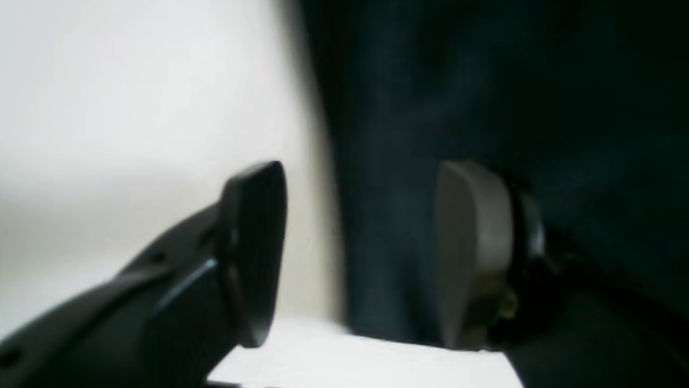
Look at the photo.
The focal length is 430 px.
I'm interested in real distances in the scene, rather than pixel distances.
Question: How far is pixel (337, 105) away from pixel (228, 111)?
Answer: Straight line: 0.050 m.

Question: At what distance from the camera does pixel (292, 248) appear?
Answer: Depth: 0.187 m.

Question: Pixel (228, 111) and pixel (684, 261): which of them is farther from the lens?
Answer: pixel (228, 111)

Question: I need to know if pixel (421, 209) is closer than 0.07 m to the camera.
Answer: no

